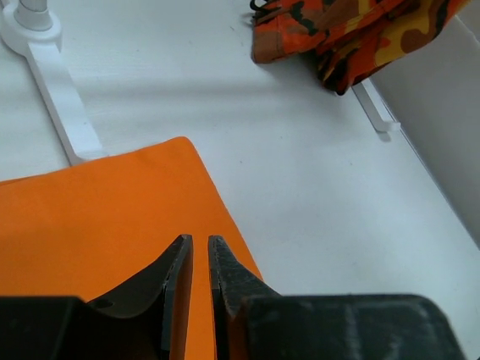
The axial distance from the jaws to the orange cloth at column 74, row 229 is 79 mm.
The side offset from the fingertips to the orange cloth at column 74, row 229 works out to 110 mm left.
